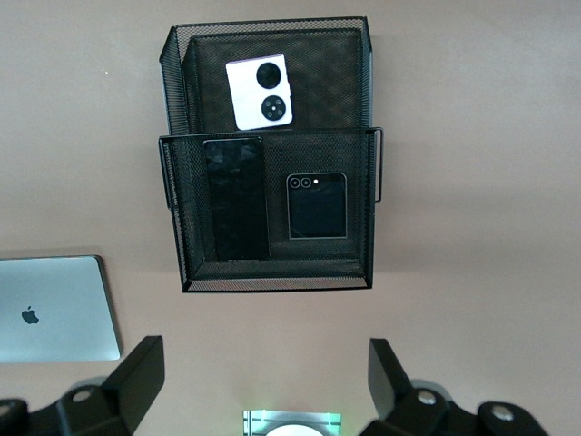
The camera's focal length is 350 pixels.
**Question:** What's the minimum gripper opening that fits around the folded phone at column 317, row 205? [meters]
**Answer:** 0.069 meters or so.

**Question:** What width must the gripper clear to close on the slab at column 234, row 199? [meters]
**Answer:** Roughly 0.071 meters.

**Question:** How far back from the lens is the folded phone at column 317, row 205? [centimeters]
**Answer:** 42.9 centimeters or so.

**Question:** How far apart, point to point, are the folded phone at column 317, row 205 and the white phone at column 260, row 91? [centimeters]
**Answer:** I'd say 17.8 centimeters.

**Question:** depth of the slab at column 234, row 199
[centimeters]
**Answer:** Somewhere near 44.0 centimeters.

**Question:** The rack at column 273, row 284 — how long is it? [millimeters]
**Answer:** About 377 millimeters.

